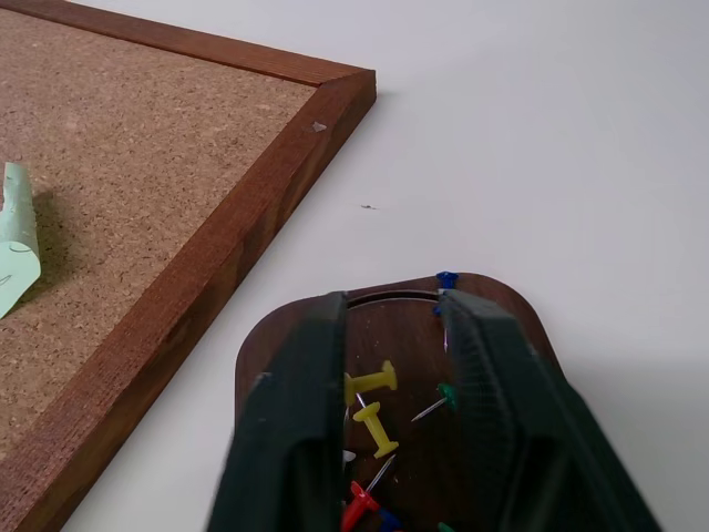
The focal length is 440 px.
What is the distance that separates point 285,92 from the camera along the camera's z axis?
19.5 cm

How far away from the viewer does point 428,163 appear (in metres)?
0.179

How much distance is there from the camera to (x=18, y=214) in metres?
0.149

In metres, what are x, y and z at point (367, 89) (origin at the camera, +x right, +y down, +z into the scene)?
(0.009, -0.079, 0.193)

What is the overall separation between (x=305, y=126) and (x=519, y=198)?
0.292ft

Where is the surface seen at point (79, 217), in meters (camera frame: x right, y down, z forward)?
(-0.101, -0.018, 0.163)

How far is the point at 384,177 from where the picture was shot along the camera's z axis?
0.177m

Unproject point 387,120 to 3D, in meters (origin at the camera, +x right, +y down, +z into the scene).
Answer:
(0.018, -0.066, 0.195)

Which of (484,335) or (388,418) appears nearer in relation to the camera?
(484,335)

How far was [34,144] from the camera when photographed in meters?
0.190

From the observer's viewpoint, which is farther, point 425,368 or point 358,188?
point 358,188

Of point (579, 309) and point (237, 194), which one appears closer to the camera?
point (579, 309)

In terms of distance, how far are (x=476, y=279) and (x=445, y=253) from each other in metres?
0.022

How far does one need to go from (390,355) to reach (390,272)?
35mm

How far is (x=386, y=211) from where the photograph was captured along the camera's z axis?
0.548 ft

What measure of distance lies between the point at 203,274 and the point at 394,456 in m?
0.080

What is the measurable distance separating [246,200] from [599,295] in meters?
0.125

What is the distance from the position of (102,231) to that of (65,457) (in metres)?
0.079

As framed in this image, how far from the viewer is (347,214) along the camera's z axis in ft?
0.550

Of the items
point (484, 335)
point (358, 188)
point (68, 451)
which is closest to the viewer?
point (484, 335)

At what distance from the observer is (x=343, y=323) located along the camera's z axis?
0.278 feet

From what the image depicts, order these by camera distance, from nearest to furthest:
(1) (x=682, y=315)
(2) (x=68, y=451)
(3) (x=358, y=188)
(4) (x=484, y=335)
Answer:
(4) (x=484, y=335) < (2) (x=68, y=451) < (1) (x=682, y=315) < (3) (x=358, y=188)

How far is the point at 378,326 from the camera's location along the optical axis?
13.2 cm
